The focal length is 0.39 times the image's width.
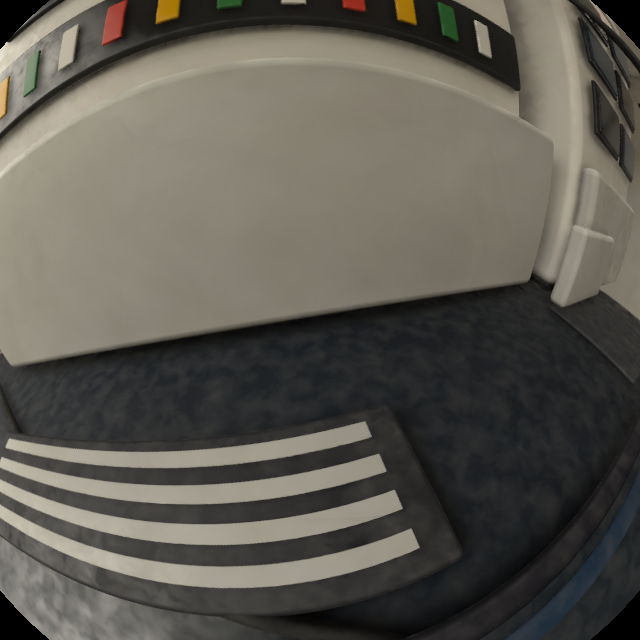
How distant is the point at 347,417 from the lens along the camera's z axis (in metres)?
0.345

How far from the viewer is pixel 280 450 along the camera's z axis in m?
0.300

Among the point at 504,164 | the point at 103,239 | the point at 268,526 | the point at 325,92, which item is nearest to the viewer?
the point at 268,526

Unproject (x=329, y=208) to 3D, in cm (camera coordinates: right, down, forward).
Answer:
(1.7, -20.4, 43.2)

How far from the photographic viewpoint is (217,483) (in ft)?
0.843

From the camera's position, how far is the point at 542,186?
1.589 feet

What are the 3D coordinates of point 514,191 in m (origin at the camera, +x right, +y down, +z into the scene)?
(0.530, -0.350, 0.481)

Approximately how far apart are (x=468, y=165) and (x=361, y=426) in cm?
57.7

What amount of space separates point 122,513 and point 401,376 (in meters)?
0.509

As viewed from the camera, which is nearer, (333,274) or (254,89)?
(254,89)

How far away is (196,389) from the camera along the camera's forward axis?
426mm

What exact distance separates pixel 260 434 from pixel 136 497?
21.1 centimetres

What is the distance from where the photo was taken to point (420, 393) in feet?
1.326

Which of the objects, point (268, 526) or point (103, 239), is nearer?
point (268, 526)

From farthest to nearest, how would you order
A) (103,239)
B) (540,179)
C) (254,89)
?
(540,179) → (103,239) → (254,89)

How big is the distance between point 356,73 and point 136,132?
39.4 cm

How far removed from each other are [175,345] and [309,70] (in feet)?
2.091

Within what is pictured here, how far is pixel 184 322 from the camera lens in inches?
19.08

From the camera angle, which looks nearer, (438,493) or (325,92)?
(438,493)

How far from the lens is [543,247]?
0.675 m

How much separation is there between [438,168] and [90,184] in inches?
27.05

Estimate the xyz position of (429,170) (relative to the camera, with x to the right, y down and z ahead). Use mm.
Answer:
(225, -307, 422)

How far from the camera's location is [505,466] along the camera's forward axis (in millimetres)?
262
